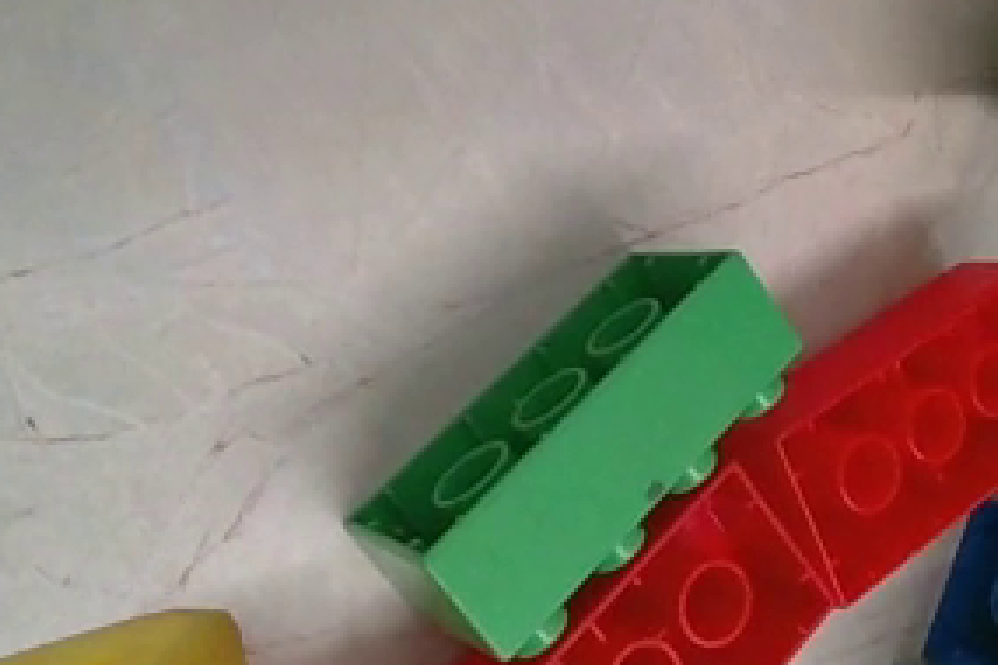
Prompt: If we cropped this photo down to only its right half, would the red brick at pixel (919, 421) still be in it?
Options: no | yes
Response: yes

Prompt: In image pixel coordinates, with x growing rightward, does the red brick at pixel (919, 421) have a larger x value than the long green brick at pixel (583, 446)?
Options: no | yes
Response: yes

